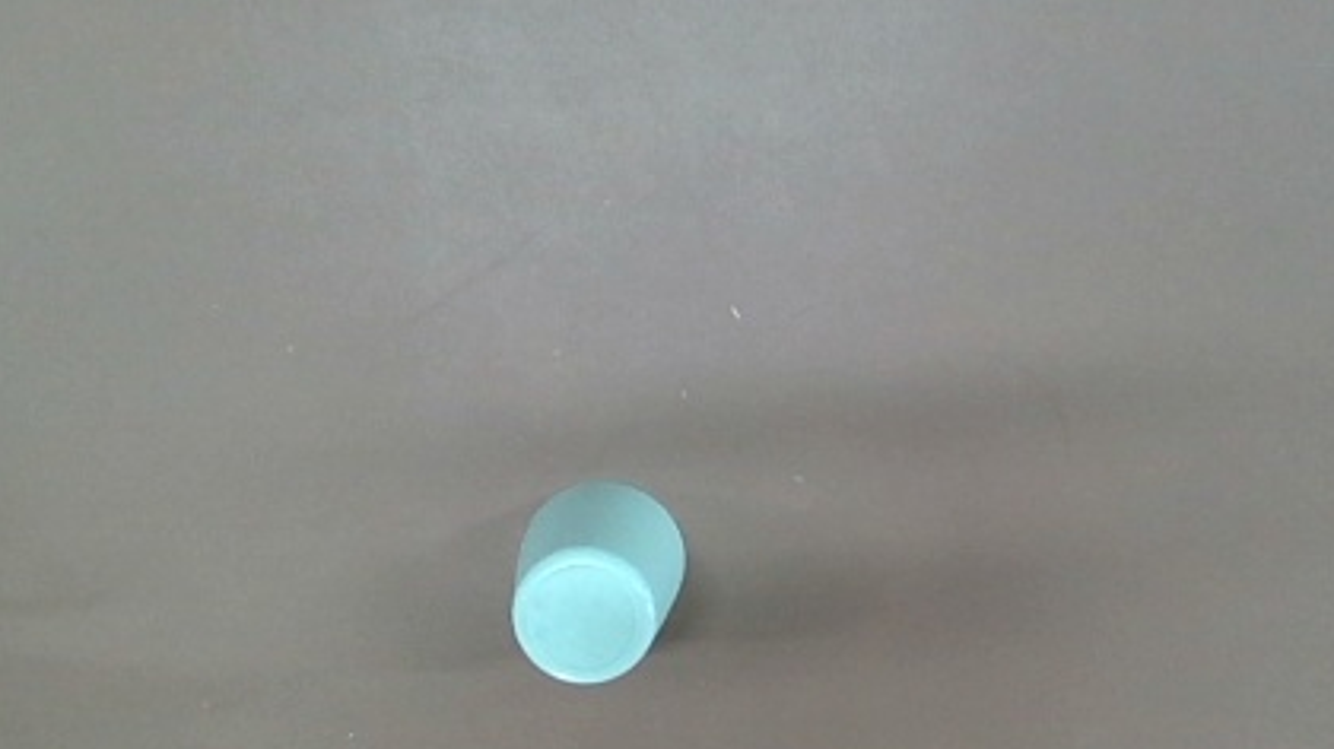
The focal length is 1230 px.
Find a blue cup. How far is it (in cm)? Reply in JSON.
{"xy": [601, 544], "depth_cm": 48.8}
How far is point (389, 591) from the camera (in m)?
0.568
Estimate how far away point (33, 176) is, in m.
0.527
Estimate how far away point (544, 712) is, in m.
0.580
